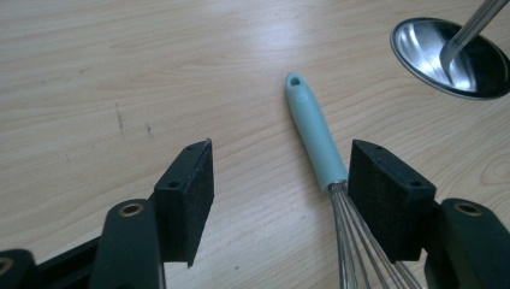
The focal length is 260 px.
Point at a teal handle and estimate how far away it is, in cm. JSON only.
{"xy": [304, 108], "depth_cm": 22.1}
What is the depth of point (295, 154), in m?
0.223
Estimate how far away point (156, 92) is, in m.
0.244
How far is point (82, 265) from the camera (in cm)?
6.3
